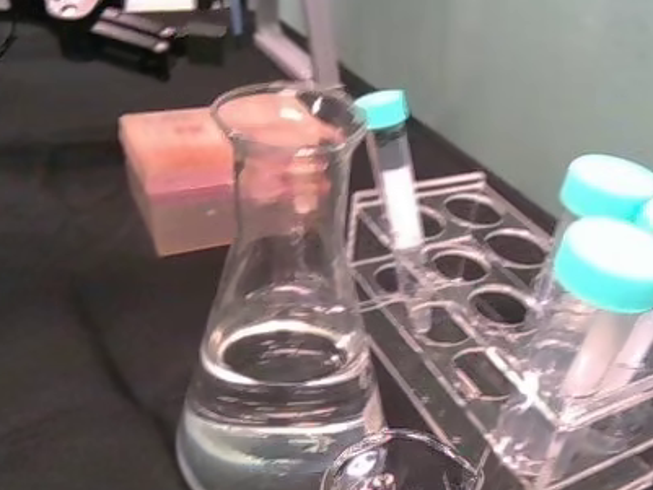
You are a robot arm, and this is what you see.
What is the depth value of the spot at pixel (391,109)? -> 0.275 m.
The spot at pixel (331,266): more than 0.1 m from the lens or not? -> Yes.
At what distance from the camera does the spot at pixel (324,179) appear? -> 0.184 m.
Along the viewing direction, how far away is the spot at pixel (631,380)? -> 0.220 m.
